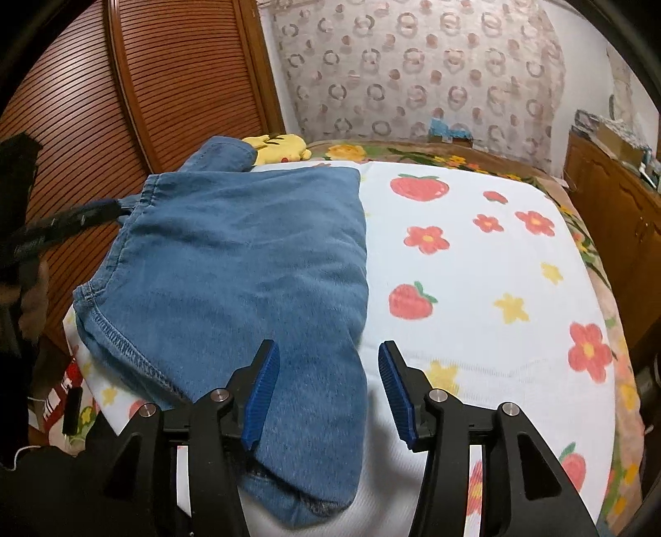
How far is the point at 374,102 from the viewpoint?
1545 mm

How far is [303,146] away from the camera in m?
1.121

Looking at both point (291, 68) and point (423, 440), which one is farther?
point (291, 68)

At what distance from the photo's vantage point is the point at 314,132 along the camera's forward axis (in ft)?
6.289

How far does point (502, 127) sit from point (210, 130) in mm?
1787

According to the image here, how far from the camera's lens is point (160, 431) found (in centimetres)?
5.8

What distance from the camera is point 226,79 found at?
797 mm

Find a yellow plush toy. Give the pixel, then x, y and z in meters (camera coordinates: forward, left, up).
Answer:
(281, 147), at (1.028, 0.209, 0.605)

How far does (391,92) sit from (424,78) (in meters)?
0.278

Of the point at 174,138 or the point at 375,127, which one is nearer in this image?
the point at 174,138

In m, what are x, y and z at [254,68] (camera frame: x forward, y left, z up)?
(0.888, 0.357, 1.031)

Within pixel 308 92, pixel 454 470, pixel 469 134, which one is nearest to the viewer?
pixel 454 470

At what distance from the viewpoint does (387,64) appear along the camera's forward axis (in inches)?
50.72

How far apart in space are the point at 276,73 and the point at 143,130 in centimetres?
157.2

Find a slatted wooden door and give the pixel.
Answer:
[178,74]

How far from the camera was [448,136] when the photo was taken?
54.81 inches

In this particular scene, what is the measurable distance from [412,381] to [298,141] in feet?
4.119

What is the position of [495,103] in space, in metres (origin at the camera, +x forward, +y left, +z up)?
(1.156, -1.127, 1.218)

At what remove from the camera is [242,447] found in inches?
2.43
